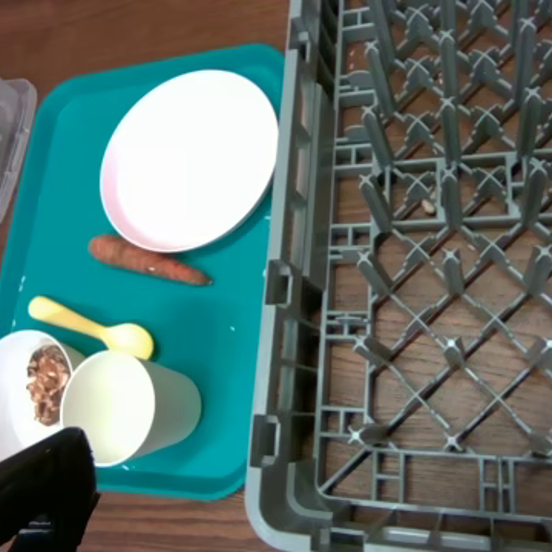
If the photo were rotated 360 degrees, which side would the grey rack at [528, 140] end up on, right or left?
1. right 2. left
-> 1.
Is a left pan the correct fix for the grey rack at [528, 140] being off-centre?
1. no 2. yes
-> 1.
